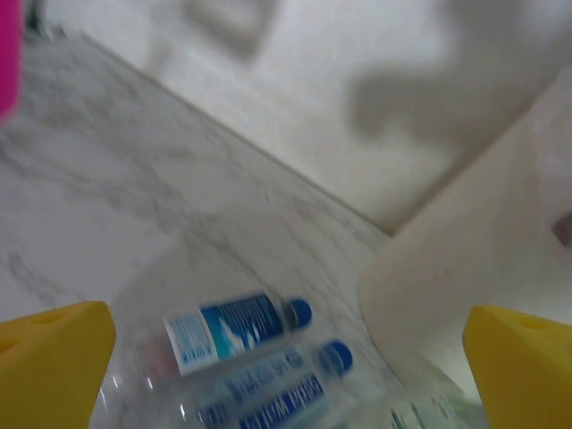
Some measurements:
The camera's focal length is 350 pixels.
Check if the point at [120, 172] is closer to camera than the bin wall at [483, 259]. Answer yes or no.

no

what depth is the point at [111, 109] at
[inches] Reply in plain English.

Seen from the camera, the point at [111, 109] lies at a depth of 16.4 inches.

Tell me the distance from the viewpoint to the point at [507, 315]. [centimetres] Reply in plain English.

In this image, the depth of the point at [507, 315] is roughly 8.3 centimetres.

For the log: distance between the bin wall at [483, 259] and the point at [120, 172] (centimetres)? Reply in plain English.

As the crow flies, the bin wall at [483, 259] to the point at [120, 172] is 36.3 centimetres.

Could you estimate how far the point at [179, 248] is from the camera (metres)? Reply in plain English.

The estimated depth of the point at [179, 248] from the camera is 0.344 metres.

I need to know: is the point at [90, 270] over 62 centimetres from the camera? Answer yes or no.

no

